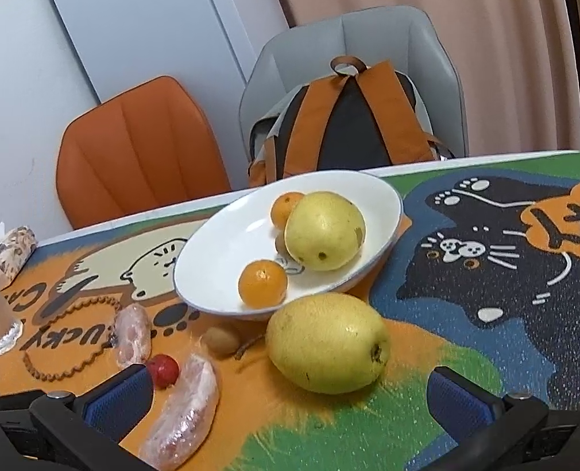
Need depth of the point at column 382, row 448 from the camera. Roughly is fine.
Answer:
22 cm
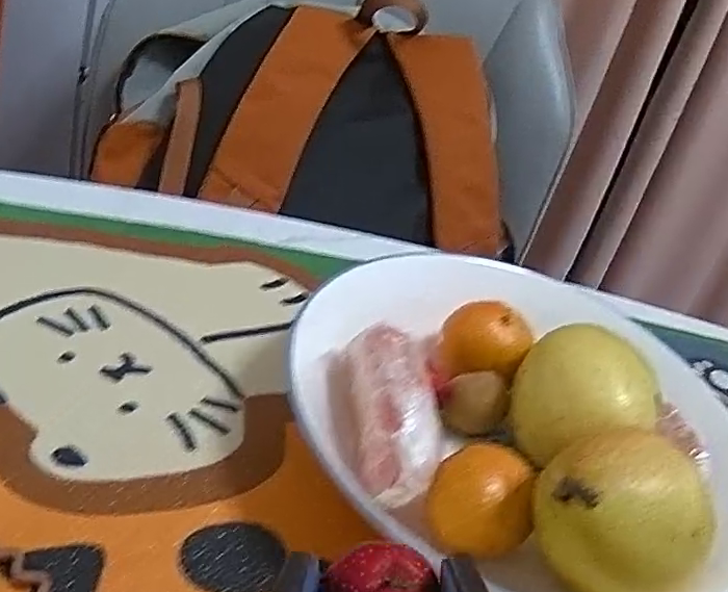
Need depth of the point at column 638, row 93 from the camera. Roughly is fine.
Answer:
151 cm
